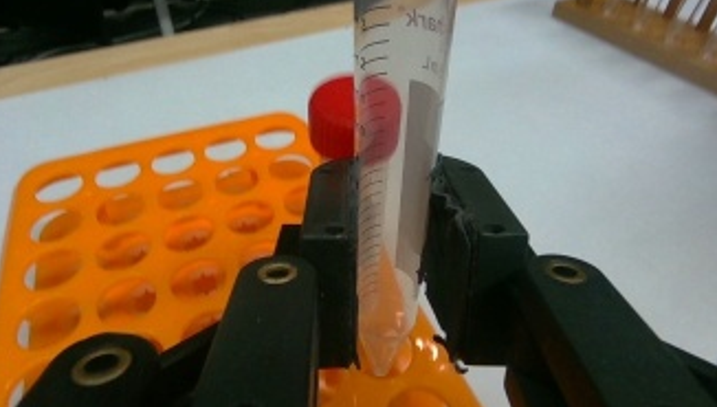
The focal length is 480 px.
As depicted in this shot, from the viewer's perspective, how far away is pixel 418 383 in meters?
0.13

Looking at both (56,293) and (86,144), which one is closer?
(56,293)

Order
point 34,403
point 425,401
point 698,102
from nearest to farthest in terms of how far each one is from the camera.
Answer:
point 34,403 < point 425,401 < point 698,102

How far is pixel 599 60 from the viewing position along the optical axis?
0.38 metres

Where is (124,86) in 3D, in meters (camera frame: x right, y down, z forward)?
(-0.168, -0.084, 0.333)

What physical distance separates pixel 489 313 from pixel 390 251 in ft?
0.07

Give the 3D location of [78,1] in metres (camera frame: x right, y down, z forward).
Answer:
(-0.860, -0.620, 1.402)

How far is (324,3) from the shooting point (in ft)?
6.59

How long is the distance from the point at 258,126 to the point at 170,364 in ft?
0.54

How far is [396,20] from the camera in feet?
0.21

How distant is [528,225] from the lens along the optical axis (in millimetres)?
244

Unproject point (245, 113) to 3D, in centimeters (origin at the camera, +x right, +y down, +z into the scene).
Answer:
(-7.5, -6.0, 31.2)

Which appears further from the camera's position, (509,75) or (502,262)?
(509,75)

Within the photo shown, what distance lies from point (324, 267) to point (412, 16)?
0.04m

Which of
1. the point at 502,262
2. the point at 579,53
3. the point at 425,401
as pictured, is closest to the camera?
the point at 502,262

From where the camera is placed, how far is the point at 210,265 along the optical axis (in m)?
0.16

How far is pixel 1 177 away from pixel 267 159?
0.17 m

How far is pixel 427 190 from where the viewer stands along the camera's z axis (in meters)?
0.09

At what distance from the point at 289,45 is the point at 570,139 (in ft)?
0.74

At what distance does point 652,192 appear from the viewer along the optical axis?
26.6cm

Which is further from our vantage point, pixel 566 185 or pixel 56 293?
pixel 566 185

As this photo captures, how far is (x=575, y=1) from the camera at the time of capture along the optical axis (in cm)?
42.7

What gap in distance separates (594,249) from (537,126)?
104 mm
